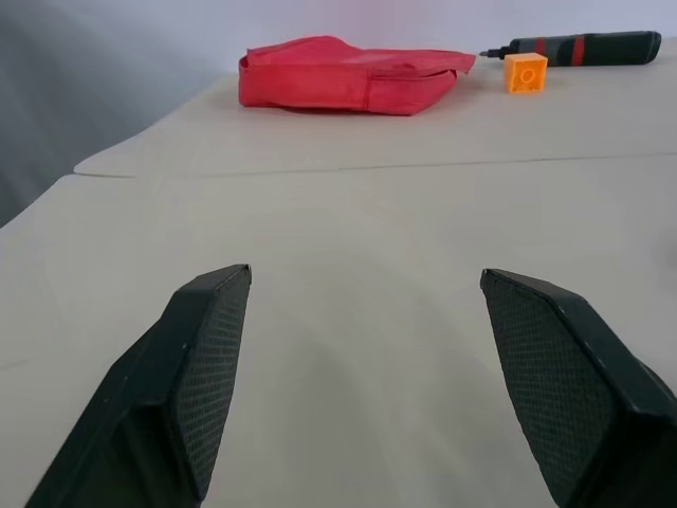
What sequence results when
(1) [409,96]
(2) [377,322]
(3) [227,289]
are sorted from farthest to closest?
(1) [409,96] > (2) [377,322] > (3) [227,289]

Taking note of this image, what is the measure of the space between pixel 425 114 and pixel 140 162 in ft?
0.861

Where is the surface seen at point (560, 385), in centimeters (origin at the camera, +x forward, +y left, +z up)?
(6.8, -3.7, -2.1)

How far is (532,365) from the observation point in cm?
7.7

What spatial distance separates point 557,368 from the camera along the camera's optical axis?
0.227 feet

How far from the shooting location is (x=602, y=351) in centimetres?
6.2

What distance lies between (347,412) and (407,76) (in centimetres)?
33.1

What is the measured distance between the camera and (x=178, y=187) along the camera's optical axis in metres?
0.295

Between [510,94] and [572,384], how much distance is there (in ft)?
1.492

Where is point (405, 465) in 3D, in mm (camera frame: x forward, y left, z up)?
(108, -18, -54)

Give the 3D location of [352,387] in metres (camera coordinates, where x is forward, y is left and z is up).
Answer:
(0.130, -0.005, -0.040)

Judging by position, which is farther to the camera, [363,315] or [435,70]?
[435,70]

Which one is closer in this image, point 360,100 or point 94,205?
point 94,205

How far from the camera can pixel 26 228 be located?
0.837ft

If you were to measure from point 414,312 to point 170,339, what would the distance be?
0.107 meters

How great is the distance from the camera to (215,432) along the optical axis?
0.244 ft

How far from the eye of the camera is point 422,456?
4.30 inches

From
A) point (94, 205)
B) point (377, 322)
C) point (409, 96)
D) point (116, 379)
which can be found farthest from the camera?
point (409, 96)

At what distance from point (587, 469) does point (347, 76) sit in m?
0.388

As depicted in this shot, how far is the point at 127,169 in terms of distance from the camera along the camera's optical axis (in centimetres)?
33.3

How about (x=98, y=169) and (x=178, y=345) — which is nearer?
(x=178, y=345)

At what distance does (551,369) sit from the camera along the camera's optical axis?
71 mm
